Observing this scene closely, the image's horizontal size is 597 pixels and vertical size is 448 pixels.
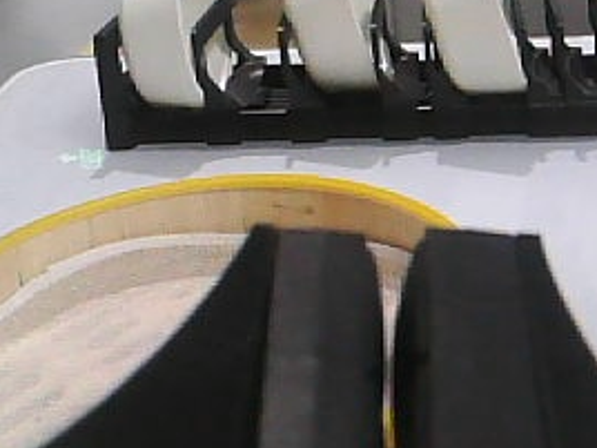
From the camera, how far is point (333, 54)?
718mm

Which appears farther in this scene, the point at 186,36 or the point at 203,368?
the point at 186,36

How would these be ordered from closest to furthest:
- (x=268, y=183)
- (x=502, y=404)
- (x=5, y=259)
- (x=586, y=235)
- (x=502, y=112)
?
(x=502, y=404) → (x=5, y=259) → (x=268, y=183) → (x=586, y=235) → (x=502, y=112)

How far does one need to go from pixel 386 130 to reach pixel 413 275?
0.611 metres

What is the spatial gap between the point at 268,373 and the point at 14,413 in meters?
0.370

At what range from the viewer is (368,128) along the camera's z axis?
71.8cm

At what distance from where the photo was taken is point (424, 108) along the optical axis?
2.326ft

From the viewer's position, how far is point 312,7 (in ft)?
2.332

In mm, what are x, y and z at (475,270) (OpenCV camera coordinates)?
(17, 5, 108)

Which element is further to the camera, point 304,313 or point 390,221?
point 390,221

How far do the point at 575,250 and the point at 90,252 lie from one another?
0.244m

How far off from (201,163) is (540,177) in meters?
0.217

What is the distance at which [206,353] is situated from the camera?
9.5 cm

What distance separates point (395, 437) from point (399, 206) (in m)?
0.395

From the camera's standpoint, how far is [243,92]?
76.3 cm

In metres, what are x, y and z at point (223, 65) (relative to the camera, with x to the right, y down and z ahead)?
(-0.054, -0.113, 0.786)

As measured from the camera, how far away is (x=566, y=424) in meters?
0.086

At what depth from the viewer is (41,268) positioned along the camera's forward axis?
50.2cm

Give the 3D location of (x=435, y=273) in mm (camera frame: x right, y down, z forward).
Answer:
(13, 5, 108)

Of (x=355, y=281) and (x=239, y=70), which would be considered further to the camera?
(x=239, y=70)

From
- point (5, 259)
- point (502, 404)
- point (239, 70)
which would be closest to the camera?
point (502, 404)

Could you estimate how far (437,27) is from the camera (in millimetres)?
695

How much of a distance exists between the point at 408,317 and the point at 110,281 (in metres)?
0.419
